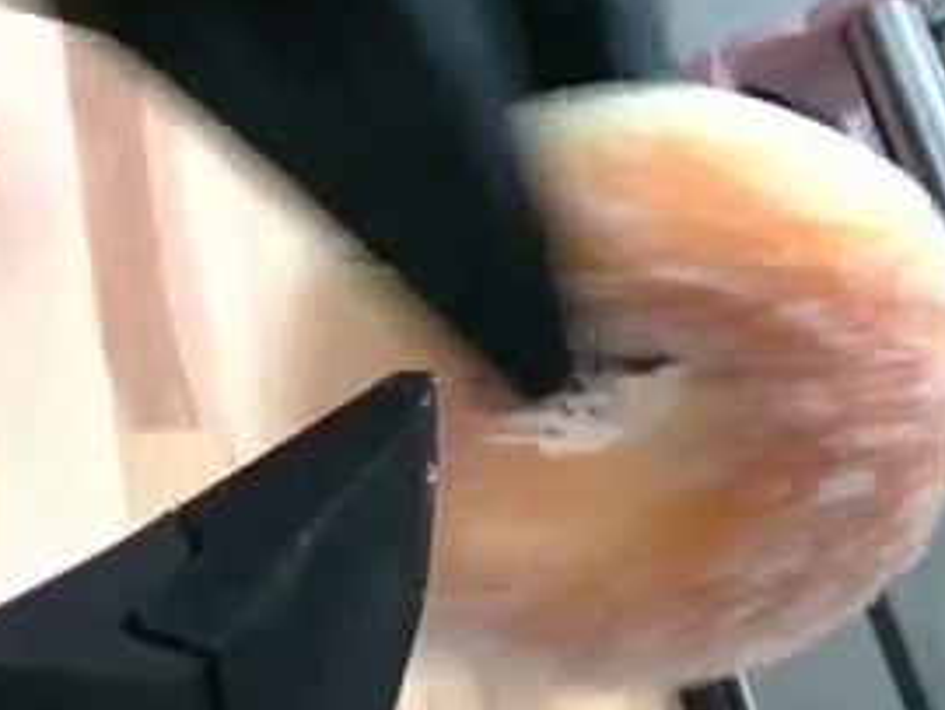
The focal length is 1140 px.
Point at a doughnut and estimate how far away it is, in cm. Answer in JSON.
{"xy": [754, 400], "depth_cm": 13.2}
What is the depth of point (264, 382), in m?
0.439
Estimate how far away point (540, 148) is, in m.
0.133
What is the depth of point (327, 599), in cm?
7.6
